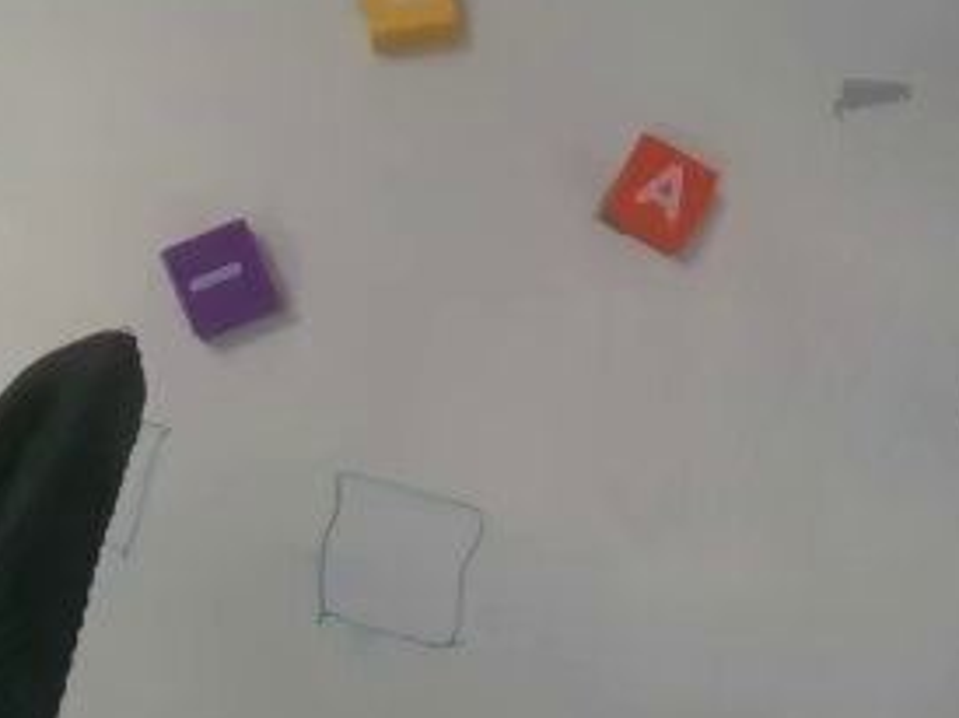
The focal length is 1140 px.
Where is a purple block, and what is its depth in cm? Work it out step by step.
Position in the image: (225, 292)
Edge pixels: (203, 233), (240, 324)
Span in the image = sqrt((240 - 203)^2 + (324 - 233)^2) = 98 px
True span ≈ 3.2 cm
Distance from the camera = focal length * true span / span in the image = 1140 * 3.2 / 98 = 37.2 cm
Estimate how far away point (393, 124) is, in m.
0.393
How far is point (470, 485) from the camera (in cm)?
38.3
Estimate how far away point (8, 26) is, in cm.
38.6
